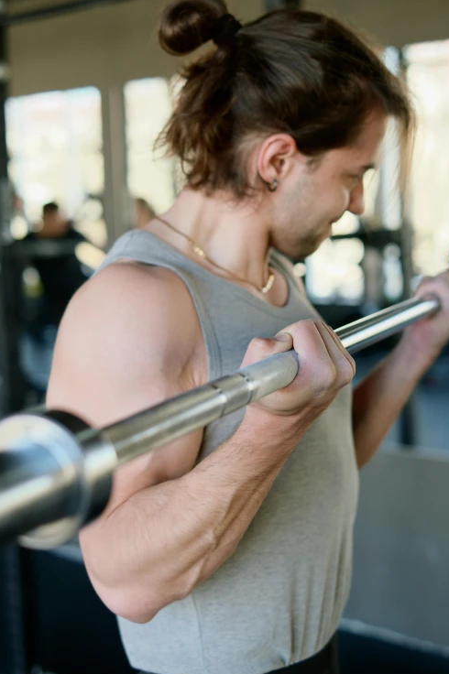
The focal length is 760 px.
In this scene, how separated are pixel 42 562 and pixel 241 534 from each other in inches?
100

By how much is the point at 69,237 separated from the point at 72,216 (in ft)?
3.30

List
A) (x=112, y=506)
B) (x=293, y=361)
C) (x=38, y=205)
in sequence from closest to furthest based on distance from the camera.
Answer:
(x=293, y=361), (x=112, y=506), (x=38, y=205)

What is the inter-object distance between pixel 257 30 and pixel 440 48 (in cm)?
307

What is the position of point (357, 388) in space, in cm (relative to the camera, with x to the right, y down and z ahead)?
(25, 10, 143)

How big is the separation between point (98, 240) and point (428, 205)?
265 centimetres

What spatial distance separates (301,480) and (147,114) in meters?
4.67

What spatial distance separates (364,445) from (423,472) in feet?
4.08

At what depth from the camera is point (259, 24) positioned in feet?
3.56

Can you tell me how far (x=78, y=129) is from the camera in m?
5.92

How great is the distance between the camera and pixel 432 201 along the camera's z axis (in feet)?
13.8

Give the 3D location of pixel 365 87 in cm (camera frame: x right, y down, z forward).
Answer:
(20, -36, 109)

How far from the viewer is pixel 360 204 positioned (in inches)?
47.4

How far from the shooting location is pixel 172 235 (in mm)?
1040

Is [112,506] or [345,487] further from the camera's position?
[345,487]

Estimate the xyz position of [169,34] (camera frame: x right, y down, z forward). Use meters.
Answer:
(-0.08, -0.43, 1.09)

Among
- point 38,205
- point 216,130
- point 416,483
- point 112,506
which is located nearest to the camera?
point 112,506

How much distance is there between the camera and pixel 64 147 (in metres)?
6.19

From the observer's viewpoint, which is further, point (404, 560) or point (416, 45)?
point (416, 45)

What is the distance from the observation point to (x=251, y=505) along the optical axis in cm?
85

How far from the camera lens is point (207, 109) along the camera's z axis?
1068mm

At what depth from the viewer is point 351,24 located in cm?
123

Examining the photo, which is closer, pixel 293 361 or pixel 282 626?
pixel 293 361
